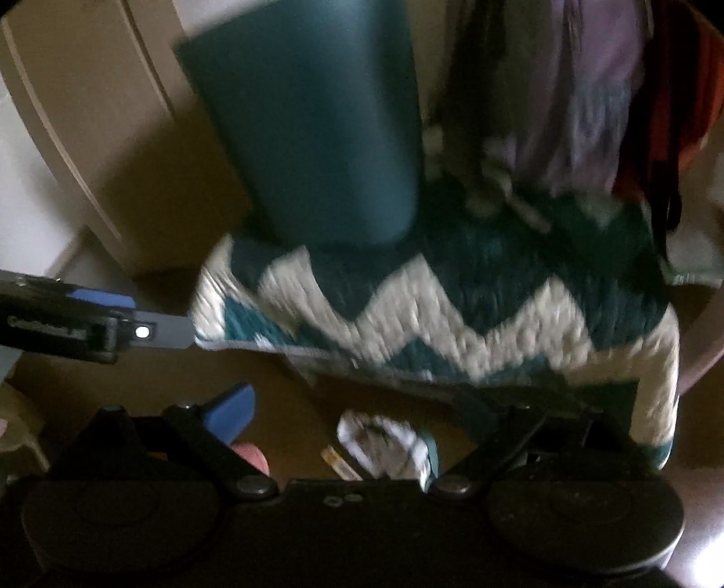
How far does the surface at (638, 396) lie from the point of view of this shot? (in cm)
Approximately 28 cm
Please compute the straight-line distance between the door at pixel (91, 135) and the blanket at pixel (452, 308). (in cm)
Approximately 108 cm
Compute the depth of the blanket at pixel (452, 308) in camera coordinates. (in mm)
Approximately 323 mm
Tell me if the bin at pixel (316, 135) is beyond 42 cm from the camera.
No
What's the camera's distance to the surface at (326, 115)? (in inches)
Approximately 10 in
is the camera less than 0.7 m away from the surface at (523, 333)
Yes
